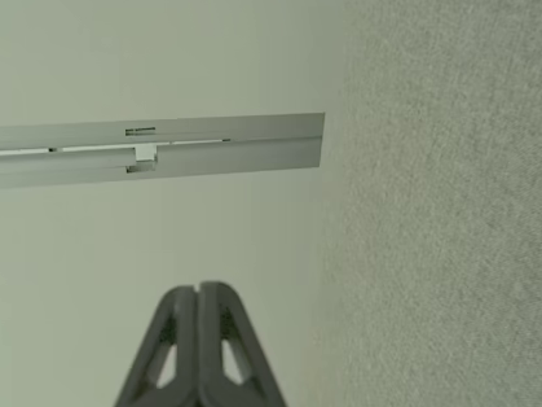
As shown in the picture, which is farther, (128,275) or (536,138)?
(128,275)

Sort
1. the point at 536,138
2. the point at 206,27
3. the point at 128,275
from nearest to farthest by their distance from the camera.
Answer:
the point at 536,138, the point at 206,27, the point at 128,275

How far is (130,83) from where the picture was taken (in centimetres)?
72.4

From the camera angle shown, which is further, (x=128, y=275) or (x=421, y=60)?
(x=128, y=275)

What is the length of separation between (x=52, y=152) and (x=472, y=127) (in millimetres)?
604

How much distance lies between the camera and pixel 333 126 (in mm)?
423

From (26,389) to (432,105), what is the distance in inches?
32.99

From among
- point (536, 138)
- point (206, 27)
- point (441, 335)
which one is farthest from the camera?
point (206, 27)

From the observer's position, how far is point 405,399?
302 millimetres

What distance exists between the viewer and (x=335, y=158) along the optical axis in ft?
1.353

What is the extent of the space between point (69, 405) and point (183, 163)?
0.444m

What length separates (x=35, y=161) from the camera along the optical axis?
29.38 inches

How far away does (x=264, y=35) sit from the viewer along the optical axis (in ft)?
2.390

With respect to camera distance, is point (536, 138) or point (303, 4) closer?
point (536, 138)

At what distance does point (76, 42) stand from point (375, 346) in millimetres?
509

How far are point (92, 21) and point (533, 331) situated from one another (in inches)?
23.39

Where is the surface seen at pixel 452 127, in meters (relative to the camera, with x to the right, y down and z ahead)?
(0.067, -0.028, 0.258)

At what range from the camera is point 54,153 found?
0.747 meters

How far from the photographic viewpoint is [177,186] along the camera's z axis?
0.800 metres

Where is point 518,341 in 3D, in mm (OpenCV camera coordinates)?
(80, 45, 219)

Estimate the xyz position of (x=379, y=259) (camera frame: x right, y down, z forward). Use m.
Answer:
(0.053, 0.029, 0.331)

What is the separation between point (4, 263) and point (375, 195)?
2.049 feet

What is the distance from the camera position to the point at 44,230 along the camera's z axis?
2.600 ft
